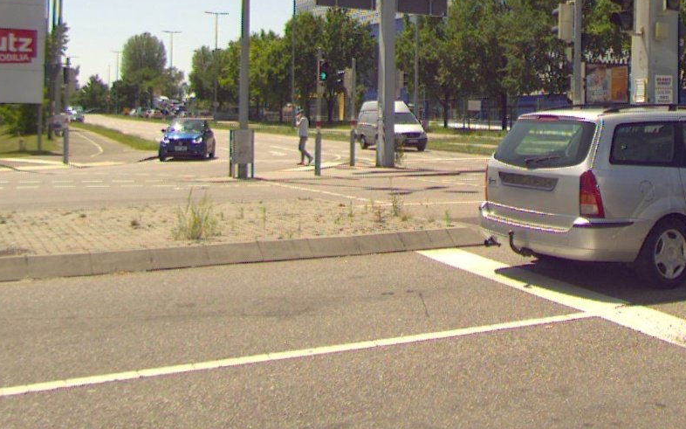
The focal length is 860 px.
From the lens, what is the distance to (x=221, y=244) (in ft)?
27.3

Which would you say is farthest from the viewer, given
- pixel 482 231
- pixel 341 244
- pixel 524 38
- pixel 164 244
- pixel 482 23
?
pixel 482 23

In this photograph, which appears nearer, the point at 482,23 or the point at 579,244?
the point at 579,244

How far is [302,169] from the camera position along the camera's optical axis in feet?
78.1

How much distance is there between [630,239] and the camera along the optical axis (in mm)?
6804

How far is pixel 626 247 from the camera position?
265 inches

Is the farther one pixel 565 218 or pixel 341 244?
pixel 341 244

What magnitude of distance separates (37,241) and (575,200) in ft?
15.8

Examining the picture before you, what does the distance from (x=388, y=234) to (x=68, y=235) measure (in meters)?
3.07

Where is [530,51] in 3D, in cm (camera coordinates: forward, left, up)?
(6927, -1558, 1283)

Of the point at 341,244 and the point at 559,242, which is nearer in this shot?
the point at 559,242

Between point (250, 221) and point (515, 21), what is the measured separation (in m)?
64.3

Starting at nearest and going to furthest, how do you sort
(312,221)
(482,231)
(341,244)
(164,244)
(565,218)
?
(565,218), (482,231), (164,244), (341,244), (312,221)

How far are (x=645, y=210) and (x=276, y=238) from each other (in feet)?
11.5

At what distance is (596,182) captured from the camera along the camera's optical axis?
659cm

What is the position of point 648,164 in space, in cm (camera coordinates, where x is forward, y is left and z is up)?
(689, -253, 38)

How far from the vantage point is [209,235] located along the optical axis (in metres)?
8.44

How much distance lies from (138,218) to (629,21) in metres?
6.54

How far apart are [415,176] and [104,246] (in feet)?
43.7

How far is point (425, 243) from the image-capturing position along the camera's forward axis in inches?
348

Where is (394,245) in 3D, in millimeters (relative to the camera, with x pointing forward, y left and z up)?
(8894, -538, -302)

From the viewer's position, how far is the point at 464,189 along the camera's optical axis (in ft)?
24.9

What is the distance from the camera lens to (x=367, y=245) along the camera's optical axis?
28.8ft
